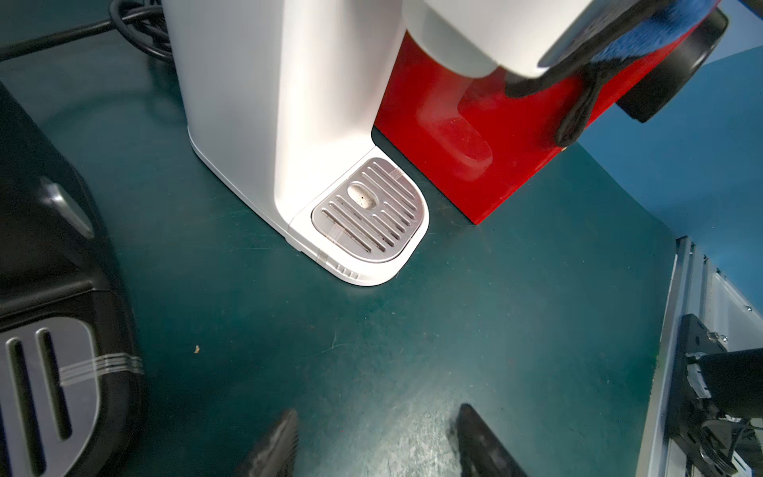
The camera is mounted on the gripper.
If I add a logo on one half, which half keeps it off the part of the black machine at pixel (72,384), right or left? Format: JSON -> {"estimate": "right"}
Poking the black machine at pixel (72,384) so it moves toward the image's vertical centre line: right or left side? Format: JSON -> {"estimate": "left"}
